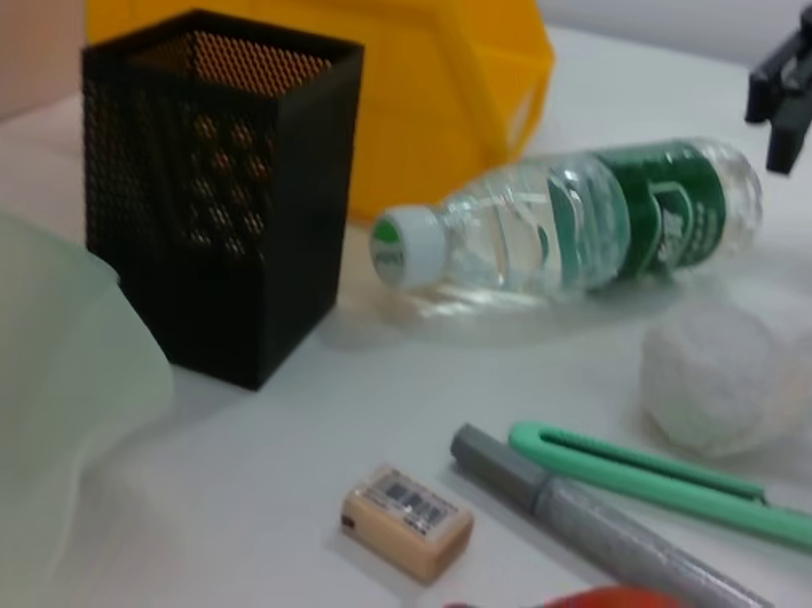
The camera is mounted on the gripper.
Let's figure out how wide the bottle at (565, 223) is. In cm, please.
5.6 centimeters
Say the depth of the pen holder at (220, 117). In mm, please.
301 millimeters
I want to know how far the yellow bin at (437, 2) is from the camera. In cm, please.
40.1 centimeters
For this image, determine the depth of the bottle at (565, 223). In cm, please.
38.3 centimeters
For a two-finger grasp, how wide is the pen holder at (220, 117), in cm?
9.4 centimeters
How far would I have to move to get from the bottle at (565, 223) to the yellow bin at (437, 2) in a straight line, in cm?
10.5 centimeters
